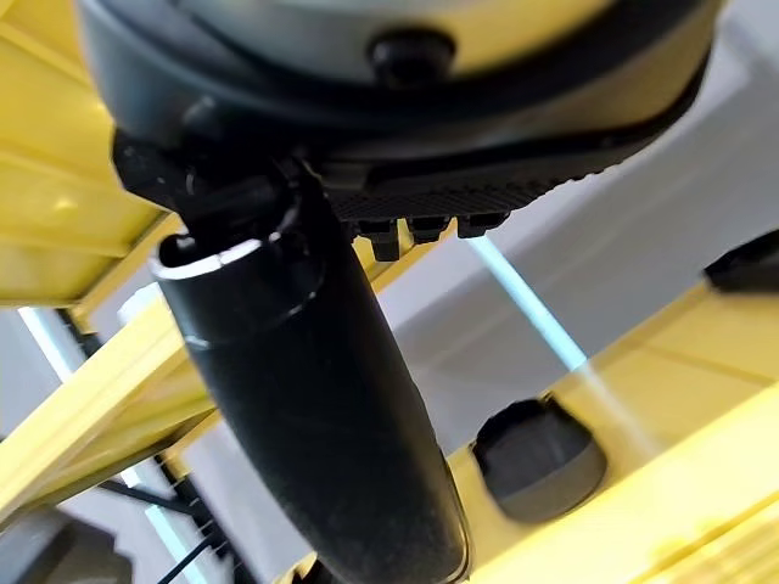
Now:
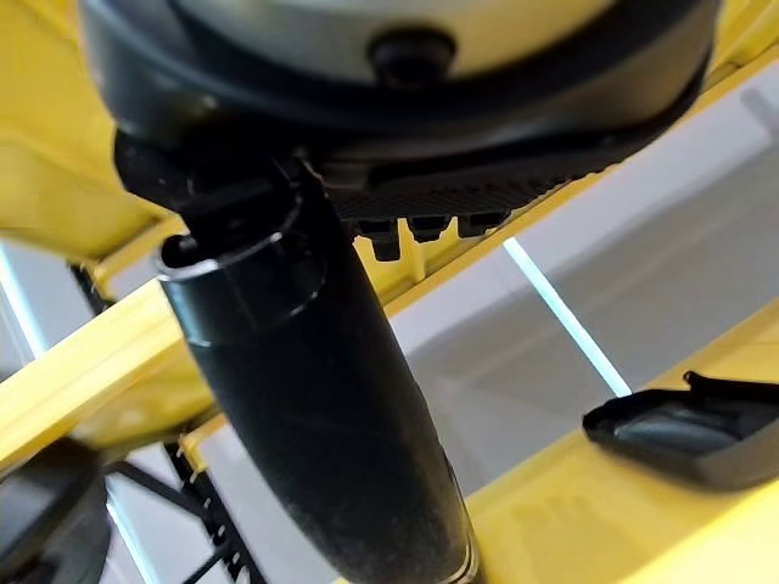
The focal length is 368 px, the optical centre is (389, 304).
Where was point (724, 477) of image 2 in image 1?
[526, 503]
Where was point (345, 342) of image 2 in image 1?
on the gripper
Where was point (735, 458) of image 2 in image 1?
[534, 490]
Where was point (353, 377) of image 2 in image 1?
on the gripper
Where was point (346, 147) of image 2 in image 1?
on the gripper
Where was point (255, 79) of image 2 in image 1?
on the gripper
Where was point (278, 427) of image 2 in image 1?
on the gripper
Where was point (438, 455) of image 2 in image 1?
on the gripper
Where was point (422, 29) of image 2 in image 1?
on the gripper
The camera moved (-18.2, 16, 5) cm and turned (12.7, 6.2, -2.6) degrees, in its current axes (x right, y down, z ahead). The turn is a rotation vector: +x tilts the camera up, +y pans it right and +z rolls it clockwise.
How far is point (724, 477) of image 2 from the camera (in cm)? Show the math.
In image 1: (526, 503)
Lens distortion: small
Without the rotation = (526, 503) rotated by (-12.7, -6.2, 2.6) degrees = (488, 621)
Shift in x = 488 - 724 = -236 px
Pixels from centre = 488 - 389 = 99 px
Depth = (focal length × move right - pixels from centre × move ahead) / shift = (368 × (-18.2) - 99 × 5) / (-236) = (-6697.6 - 495) / (-236) = -7192.6 / (-236) = 30.5 cm
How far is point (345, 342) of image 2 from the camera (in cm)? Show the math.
In image 1: it moves with the camera, so can't triangulate
Depth by eye ≈ 6.1 cm
